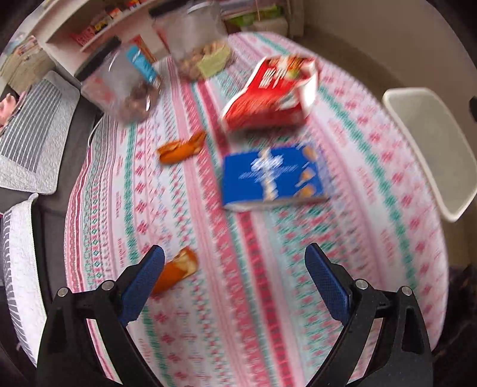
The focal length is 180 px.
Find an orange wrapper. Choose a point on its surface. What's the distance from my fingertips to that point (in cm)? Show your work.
Where the fingertips would meet: pixel (234, 244), depth: about 13.1 cm
Orange wrapper: pixel (182, 147), depth: about 21.4 cm
Ahead = object depth - fingertip depth = 21.4 - 13.1 = 8.3 cm
Right of the fingertips: about -6.4 cm
Down from the fingertips: about -9.5 cm
Straight-line distance = sqrt(ahead^2 + right^2 + down^2) = sqrt(8.3^2 + (-6.4)^2 + (-9.5)^2) = 14.1 cm
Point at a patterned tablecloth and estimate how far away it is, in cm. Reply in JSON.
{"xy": [268, 298], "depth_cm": 15.5}
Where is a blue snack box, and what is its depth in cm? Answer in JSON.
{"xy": [268, 176], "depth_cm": 16.9}
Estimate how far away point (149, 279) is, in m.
0.086
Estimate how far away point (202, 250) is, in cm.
18.5
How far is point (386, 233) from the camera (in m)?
0.139
